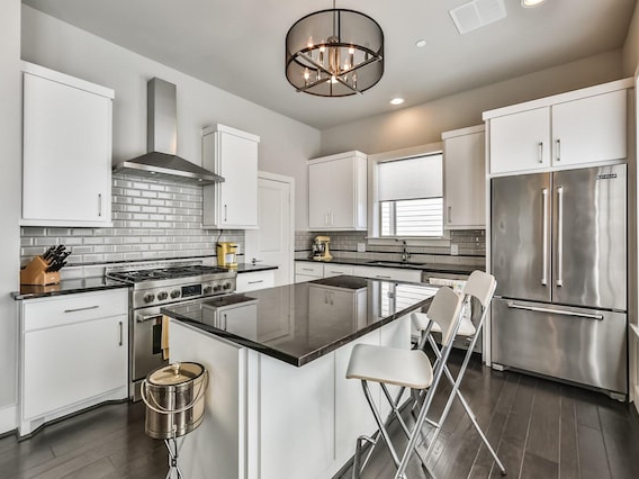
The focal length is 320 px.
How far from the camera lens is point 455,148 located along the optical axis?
11.7ft

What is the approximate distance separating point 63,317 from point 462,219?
12.0 feet

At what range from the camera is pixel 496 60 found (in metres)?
3.11

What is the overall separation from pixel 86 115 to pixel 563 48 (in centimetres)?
415

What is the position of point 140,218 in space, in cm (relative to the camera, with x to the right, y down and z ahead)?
(-171, -20, 310)

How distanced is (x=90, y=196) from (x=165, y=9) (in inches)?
61.2

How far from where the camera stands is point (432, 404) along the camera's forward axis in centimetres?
237

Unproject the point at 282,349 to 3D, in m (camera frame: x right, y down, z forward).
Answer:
(-0.12, 0.36, 1.06)

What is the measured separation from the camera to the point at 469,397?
97.9 inches

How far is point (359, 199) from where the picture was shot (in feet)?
14.8

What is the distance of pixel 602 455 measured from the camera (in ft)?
5.92

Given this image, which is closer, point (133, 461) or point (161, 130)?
point (133, 461)

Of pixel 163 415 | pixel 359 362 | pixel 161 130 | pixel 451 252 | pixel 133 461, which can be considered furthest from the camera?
pixel 451 252

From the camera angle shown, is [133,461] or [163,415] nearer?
[163,415]

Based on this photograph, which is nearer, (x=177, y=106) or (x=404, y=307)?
(x=404, y=307)

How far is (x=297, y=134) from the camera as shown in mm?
4869

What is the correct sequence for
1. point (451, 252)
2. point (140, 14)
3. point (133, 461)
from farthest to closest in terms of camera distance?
point (451, 252), point (140, 14), point (133, 461)

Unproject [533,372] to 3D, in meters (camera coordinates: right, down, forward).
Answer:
(1.90, 1.18, 2.79)

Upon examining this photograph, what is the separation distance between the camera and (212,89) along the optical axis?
3.72 meters

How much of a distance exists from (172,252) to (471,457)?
120 inches

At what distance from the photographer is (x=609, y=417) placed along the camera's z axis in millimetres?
2188

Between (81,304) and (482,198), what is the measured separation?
3693 millimetres

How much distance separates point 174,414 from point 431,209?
368 cm
